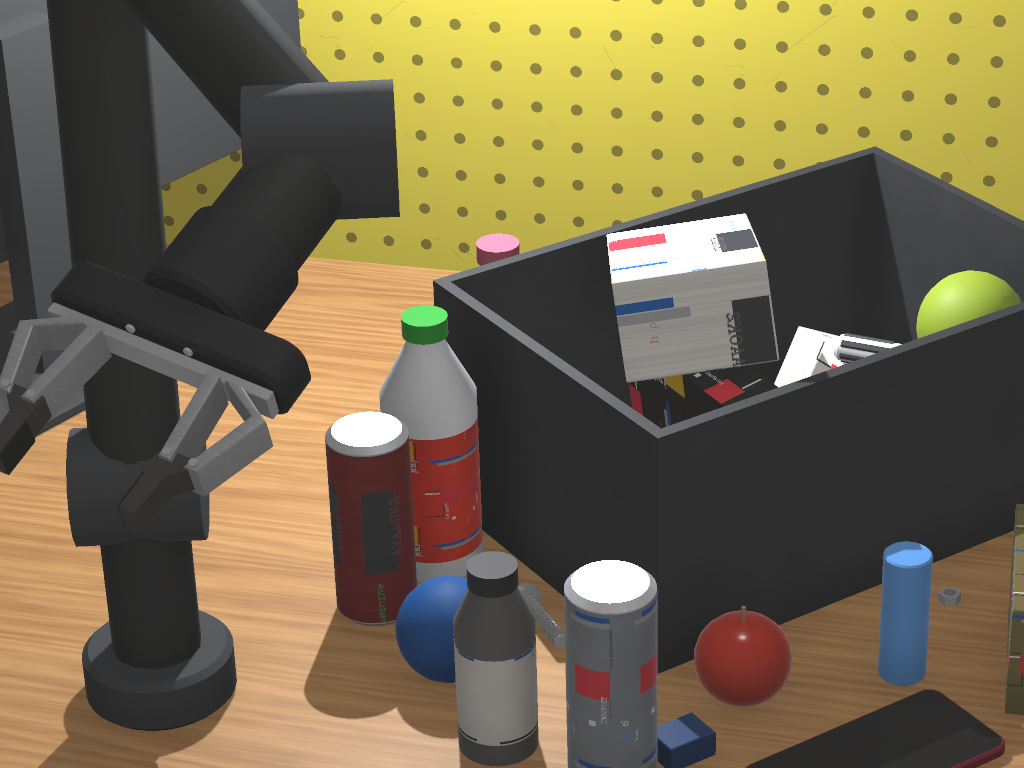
Camera-to-box at [691, 298] range, in m? Reply in plain English. The box at [691, 298] has a depth from the camera of 1.63 m.
What is the depth value of the bottle at [438, 443], in m? Reply in plain English. Seen from the camera, the bottle at [438, 443] lies at a depth of 1.68 m.
What depth would a depth sensor at the camera report for the can at [611, 666], in m? Reply in plain English. The can at [611, 666] sits 1.48 m from the camera.
Is it the spot at [806, 323] or the spot at [685, 299] that's farther from the camera? Reply in plain English. Out of the spot at [806, 323] and the spot at [685, 299], the one further from the camera is the spot at [806, 323].
Please determine how far apart the spot at [130, 539] and the bottle at [438, 443] are. (Unit: m) Reply in plain English. The distance of the spot at [130, 539] from the bottle at [438, 443] is about 0.23 m.
As seen in the photo, which lies farther from the camera: the cylinder at [905, 613] or the spot at [217, 131]? Reply in plain English. Of the cylinder at [905, 613] and the spot at [217, 131], the one farther from the camera is the spot at [217, 131].
Is the spot at [707, 29] nearer the camera than the spot at [130, 539] is? Answer yes or no. No
